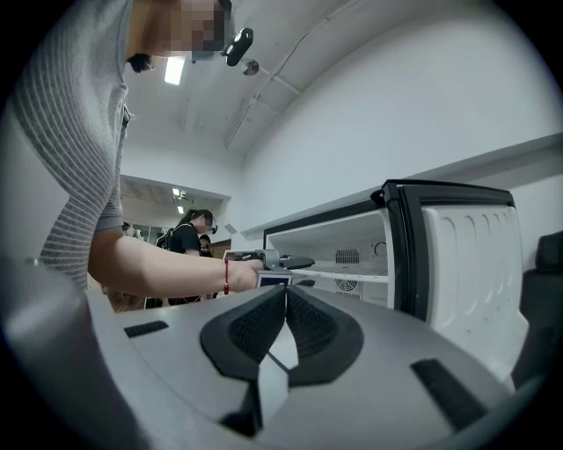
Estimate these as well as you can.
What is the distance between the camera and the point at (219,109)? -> Approximately 1.72 m.
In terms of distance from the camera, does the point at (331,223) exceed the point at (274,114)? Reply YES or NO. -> NO.
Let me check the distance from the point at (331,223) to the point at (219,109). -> Approximately 2.66 m.
